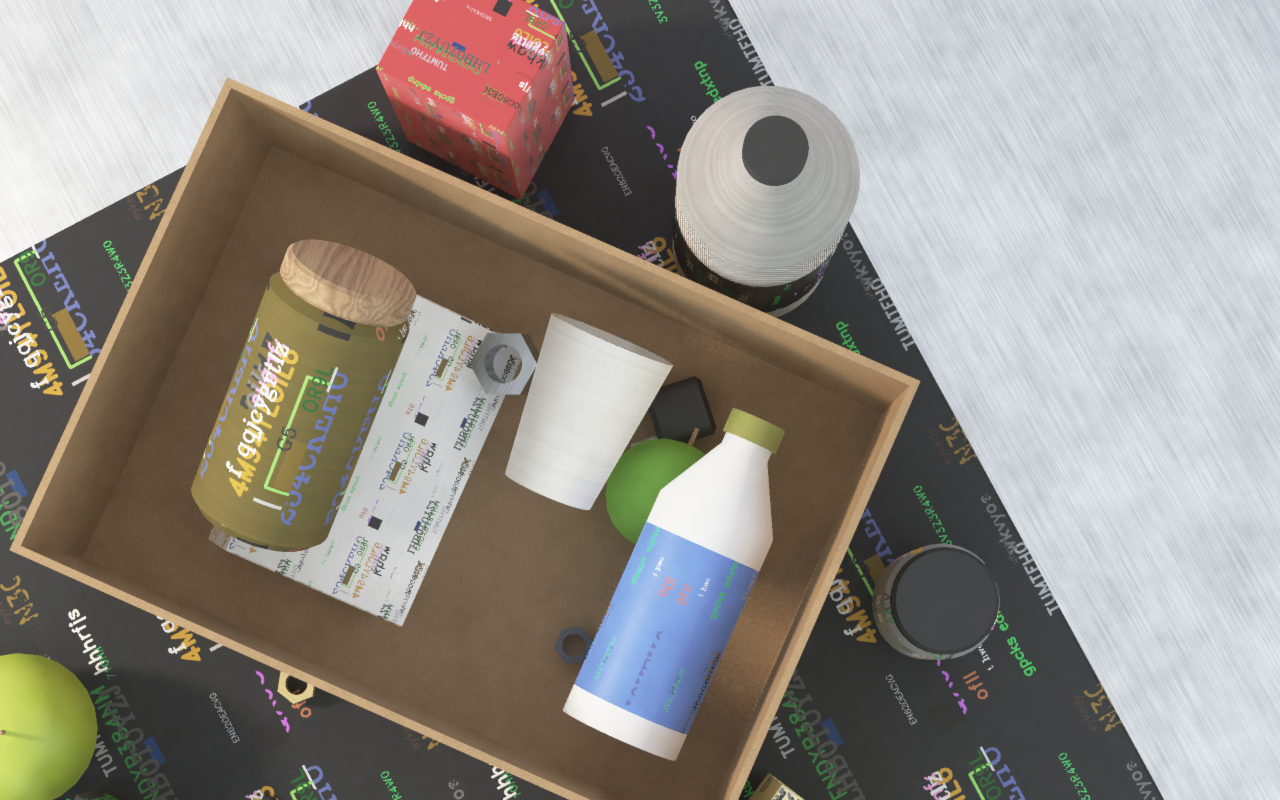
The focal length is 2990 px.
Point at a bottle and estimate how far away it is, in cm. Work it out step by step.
Position in the image: (763, 196)
Edges: (679, 157), (844, 229)
Size in pixels = √((844 - 679)² + (229 - 157)²) = 180 px
Real size ≈ 8.6 cm
Depth = focal length · real size / size in pixels = 2990 · 8.6 / 180 = 142.9 cm
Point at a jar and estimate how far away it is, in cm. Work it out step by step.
Position in the image: (936, 602)
Edges: (936, 544), (936, 658)
Size in pixels = 658 - 544 = 114 px
Real size ≈ 5.9 cm
Depth = focal length · real size / size in pixels = 2990 · 5.9 / 114 = 154.7 cm
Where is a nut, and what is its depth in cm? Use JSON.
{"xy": [562, 638], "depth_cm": 163.7}
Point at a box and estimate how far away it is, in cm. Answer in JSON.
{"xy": [480, 85], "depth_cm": 146.9}
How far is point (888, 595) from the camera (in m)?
1.561
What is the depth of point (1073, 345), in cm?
249.2
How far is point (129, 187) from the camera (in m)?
2.505
